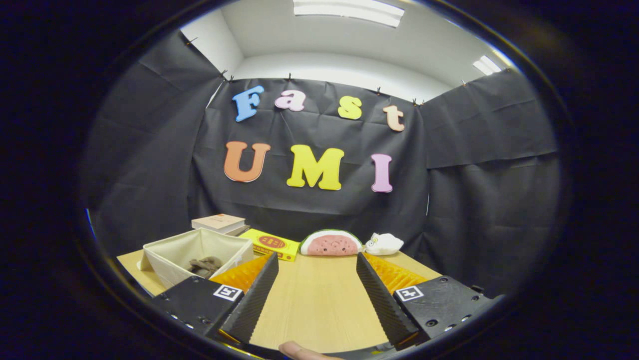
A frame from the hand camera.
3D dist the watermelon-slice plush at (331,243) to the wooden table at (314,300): 0.369 m
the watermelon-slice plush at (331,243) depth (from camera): 0.684 m
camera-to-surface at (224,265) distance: 0.230 m
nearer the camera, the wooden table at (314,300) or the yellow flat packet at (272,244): the wooden table
